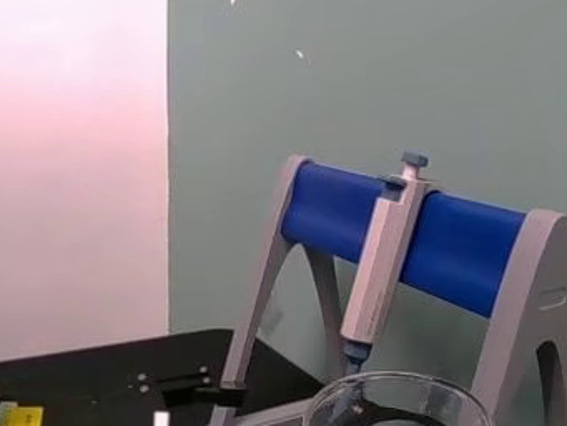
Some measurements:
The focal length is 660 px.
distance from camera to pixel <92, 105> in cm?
about 103.8 cm

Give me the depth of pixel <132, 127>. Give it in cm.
about 106.9 cm

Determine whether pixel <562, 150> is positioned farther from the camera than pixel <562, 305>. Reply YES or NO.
YES

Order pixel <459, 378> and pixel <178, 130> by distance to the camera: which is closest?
pixel <459, 378>

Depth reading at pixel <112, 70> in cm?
about 104.0 cm

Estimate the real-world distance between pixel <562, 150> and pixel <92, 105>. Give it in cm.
about 76.6 cm

